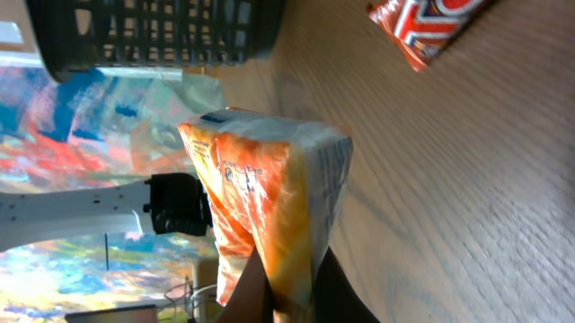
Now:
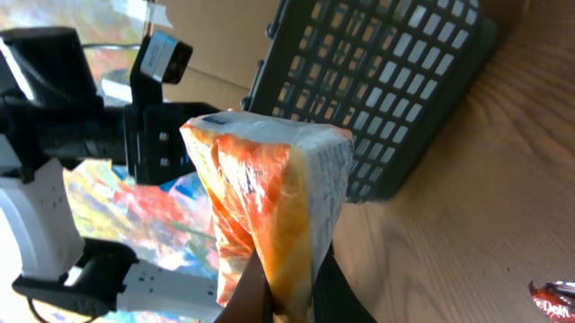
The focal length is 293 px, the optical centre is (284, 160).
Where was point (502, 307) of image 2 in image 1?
[370, 79]
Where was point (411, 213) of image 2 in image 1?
[291, 45]
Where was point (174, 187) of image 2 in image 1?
[72, 134]
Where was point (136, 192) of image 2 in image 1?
[27, 153]
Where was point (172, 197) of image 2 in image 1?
[74, 146]
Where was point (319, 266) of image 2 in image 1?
on the gripper
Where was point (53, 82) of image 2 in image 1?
moved
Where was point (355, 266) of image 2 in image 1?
hidden
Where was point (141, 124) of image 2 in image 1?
moved
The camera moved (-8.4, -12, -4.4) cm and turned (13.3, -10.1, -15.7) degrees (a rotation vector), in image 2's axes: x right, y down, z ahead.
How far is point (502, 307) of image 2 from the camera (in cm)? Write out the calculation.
Same point in image 1: (370, 79)
Lens distortion: small
Corrected for the turn = (370, 79) rotated by (-13.3, 10.1, 15.7) degrees = (437, 179)
Parallax in y = 179 - 307 = -128 px
Pixels from centre = 179 - 160 = 19 px
Depth = (focal length · move down - pixels from centre · move ahead) / parallax = (293 · (-12) - 19 · (-4.4)) / (-128) = (-3516 - (-83.6)) / (-128) = -3432.4 / (-128) = 26.8 cm
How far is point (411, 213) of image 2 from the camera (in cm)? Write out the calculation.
Same point in image 1: (291, 45)
Lens distortion: small
Corrected for the turn = (291, 45) rotated by (-13.3, 10.1, 15.7) degrees = (362, 128)
Parallax in y = 128 - 213 = -85 px
Pixels from centre = 128 - 160 = -32 px
Depth = (focal length · move down - pixels from centre · move ahead) / parallax = (293 · (-12) - (-32) · (-4.4)) / (-85) = (-3516 - 140.8) / (-85) = -3656.8 / (-85) = 43.0 cm
